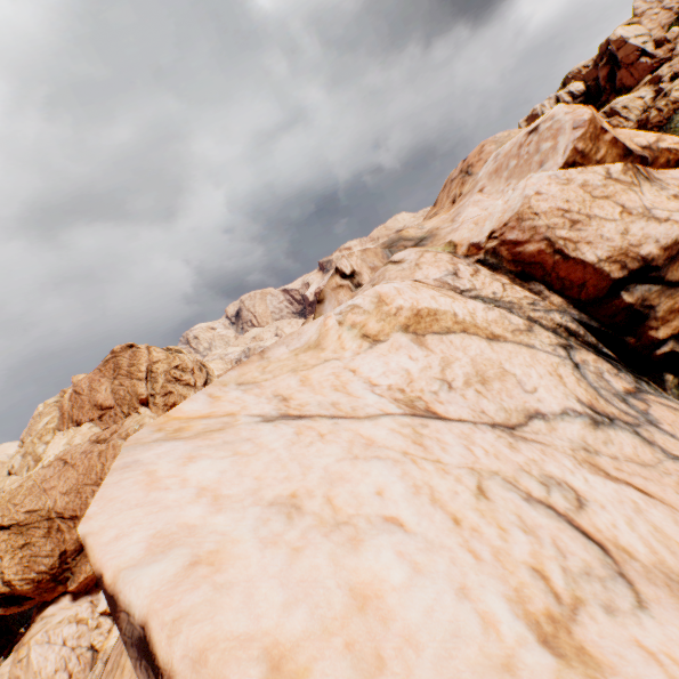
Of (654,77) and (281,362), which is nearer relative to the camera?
(281,362)

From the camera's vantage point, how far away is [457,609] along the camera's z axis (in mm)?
2968

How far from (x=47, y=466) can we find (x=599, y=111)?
103044mm

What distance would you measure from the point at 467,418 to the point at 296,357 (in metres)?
3.65

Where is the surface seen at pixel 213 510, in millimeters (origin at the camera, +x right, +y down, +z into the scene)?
(-1201, 1634, 3522)

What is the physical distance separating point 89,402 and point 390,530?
6743cm

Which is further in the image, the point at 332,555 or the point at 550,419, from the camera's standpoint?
the point at 550,419

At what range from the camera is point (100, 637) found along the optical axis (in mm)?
44315

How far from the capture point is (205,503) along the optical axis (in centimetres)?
362

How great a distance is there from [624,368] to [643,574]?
30.3 ft

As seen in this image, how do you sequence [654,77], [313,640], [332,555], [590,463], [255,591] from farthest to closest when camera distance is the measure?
[654,77] > [590,463] > [332,555] > [255,591] > [313,640]

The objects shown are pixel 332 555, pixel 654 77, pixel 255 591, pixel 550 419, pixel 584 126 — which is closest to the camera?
pixel 255 591

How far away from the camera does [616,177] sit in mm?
12050

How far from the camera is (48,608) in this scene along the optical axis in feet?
146

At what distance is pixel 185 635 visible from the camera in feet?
7.84

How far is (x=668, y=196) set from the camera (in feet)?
38.9

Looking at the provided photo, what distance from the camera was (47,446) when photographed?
183 ft

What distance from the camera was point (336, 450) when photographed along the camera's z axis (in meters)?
4.78

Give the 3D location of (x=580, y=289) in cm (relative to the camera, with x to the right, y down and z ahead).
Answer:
(764, -160, 1164)

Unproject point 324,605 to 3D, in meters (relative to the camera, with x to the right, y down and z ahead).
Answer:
(-0.11, 1.91, 2.67)

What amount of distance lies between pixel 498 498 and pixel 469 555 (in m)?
1.27

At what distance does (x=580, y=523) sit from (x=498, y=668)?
2765 mm

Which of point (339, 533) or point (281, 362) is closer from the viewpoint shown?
point (339, 533)
